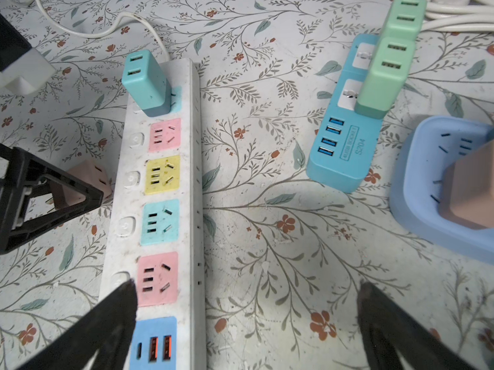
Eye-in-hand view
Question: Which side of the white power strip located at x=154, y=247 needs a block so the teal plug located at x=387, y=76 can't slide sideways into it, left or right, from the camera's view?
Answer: Right.

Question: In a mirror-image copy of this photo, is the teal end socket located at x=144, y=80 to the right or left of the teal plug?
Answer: Right.

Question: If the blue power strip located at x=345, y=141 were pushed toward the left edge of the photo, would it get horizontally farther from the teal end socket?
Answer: No.

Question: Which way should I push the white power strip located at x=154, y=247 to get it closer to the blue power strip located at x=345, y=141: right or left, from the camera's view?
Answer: Right.

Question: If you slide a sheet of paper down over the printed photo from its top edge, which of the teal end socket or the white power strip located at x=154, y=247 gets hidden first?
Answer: The teal end socket.

